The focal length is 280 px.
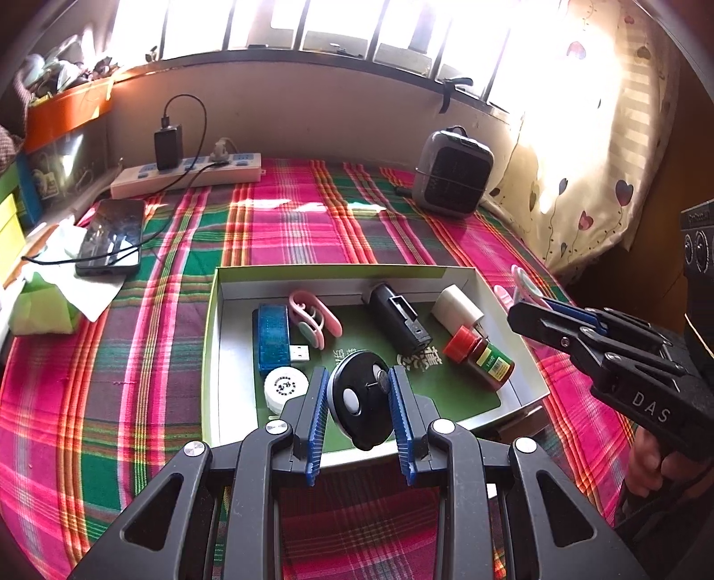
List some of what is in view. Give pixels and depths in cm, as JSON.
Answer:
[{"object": "black round disc", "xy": [362, 404], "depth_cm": 10.7}, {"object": "black charger block", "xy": [168, 147], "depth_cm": 28.9}, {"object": "pink clip", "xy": [313, 317], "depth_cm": 20.4}, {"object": "white round tin", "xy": [286, 388], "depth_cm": 15.4}, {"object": "white plug adapter", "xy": [458, 304], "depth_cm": 22.1}, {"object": "red-capped bottle", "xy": [480, 357], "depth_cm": 19.3}]

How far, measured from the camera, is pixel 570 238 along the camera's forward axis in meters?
0.49

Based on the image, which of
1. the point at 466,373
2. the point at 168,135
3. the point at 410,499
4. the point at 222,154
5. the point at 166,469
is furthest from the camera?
the point at 222,154

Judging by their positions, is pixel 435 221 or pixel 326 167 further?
pixel 326 167

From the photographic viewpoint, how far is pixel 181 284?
21.0 centimetres

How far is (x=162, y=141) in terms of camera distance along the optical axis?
0.909 feet

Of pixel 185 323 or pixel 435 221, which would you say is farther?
pixel 435 221

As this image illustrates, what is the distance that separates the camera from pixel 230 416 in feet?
0.49

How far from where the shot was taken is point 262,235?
280 mm

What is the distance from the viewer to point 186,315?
19.2 centimetres

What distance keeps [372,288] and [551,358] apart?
22.1 cm

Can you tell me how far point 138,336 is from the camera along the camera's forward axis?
16.8 centimetres

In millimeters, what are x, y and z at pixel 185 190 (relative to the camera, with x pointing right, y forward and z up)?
(-248, 320, 165)

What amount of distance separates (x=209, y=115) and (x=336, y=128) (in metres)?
0.26

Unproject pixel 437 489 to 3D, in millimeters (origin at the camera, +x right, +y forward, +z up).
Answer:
(54, 146, -123)

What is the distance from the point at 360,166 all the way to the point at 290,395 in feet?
1.55

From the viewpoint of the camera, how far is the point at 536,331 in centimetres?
12.9

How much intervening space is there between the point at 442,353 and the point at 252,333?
15.5 centimetres
